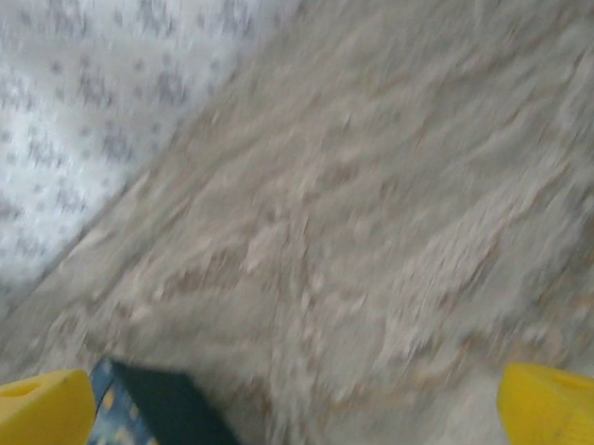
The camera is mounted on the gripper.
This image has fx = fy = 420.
From the lens, the surface at <244, 330> is about 334 millimetres away.
From the lens, the surface at <374, 46> is about 364 millimetres away.
From the lens, the surface at <406, 135> is about 306 millimetres away.
From the lens, the surface at <285, 373> is about 296 millimetres away.
From the lens, the surface at <30, 218> is about 591 millimetres away.
